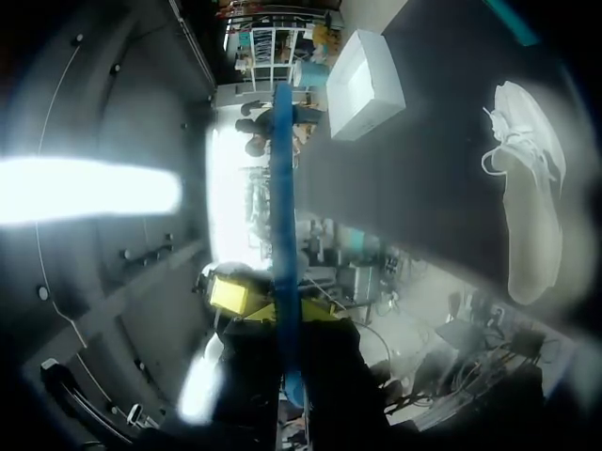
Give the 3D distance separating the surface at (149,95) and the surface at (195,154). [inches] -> approx. 85 in
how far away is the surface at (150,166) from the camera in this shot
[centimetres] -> approx. 272 cm
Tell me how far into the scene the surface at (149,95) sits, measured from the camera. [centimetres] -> approx. 214 cm
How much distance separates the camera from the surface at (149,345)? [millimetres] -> approx. 2265 mm
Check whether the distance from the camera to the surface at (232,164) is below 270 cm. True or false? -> false
